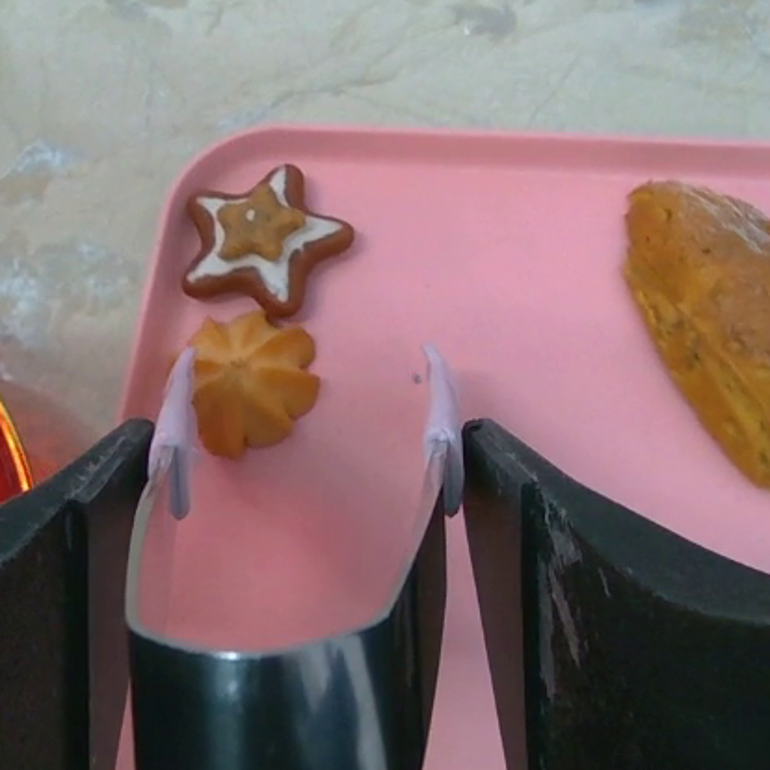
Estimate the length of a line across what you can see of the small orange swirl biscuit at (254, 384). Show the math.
Physical span ≈ 4.0 cm
Edge pixels: (244, 312), (264, 447)
Span in pixels = √((264 - 244)² + (447 - 312)²) = 136 px
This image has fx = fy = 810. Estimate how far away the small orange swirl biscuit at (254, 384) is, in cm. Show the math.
Distance = focal length · physical span / span in pixels = 810 · 4.0 / 136 = 23.8 cm
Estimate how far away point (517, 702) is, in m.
0.106
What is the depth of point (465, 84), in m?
0.269
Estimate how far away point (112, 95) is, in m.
0.283
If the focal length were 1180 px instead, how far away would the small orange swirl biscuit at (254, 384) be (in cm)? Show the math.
Distance = focal length · physical span / span in pixels = 1180 · 4.0 / 136 = 34.7 cm
